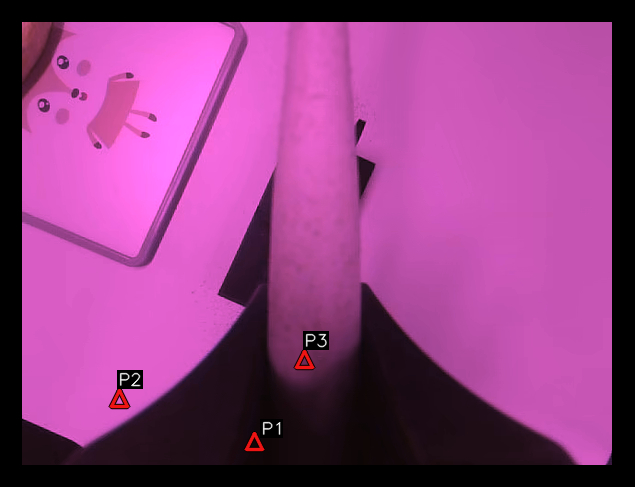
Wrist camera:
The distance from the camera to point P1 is 2.8 inches.
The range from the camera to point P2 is 15.2 inches.
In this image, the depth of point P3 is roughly 3.5 inches.
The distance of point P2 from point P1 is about 14.6 inches.
